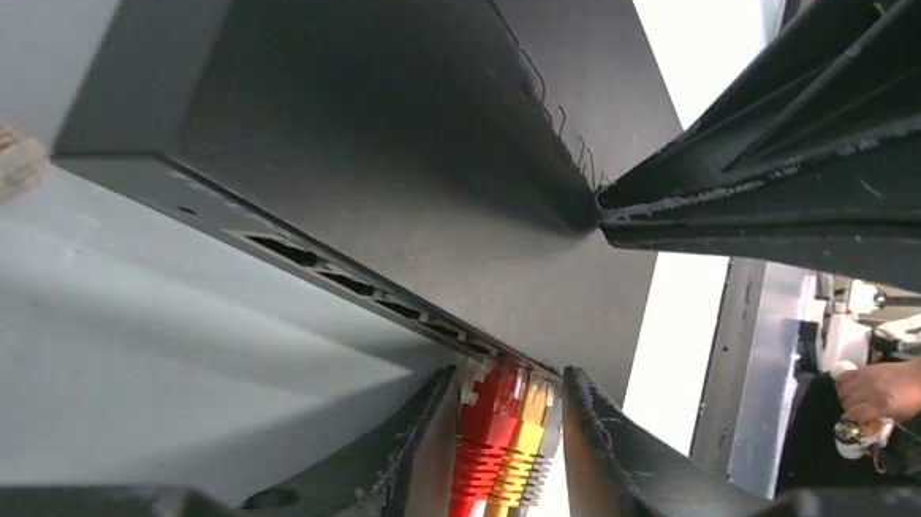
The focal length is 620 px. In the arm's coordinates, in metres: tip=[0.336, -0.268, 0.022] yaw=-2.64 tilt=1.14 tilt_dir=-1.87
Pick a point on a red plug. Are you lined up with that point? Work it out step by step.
Red plug: at (491, 410)
Where the gripper would land, going straight down: (492, 382)
Gap right in the picture ~ 0.001 m
Gap up in the picture ~ -0.007 m
Picture right, in the arm's axes = (cos(yaw), sin(yaw)) = (cos(-2.64), sin(-2.64)) = (-0.877, -0.481)
Picture up, in the arm's axes = (-sin(yaw), cos(yaw)) = (0.481, -0.877)
Move = gap right * picture right + gap up * picture up = 0.001 * (-0.877, -0.481) + (-0.007) * (0.481, -0.877) = (-0.004, 0.006) m
Goal = tip + move = (0.336, -0.268) + (-0.004, 0.006) = (0.332, -0.262) m
Distance to move = sqrt((-0.004)**2 + 0.006**2) = 0.007 m
Lined up (within 0.02 m)? 0.007 < 0.02, so yes
